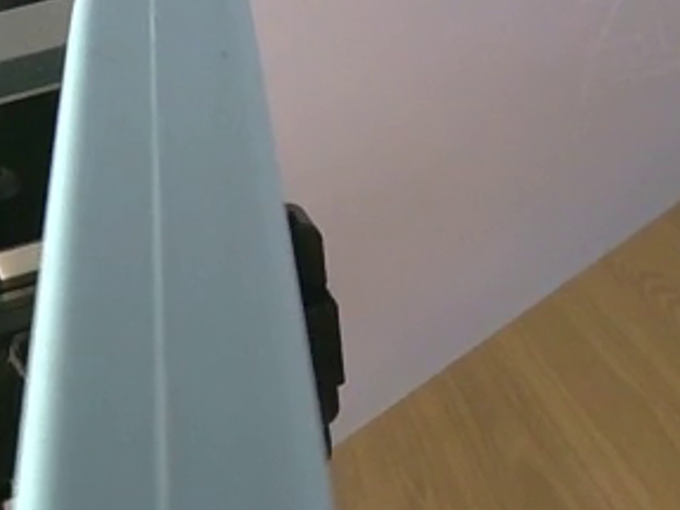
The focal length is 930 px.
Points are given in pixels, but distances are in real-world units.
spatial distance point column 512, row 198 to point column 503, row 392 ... 16.5 cm
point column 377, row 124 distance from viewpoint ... 73.7 cm
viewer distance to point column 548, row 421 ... 64.0 cm
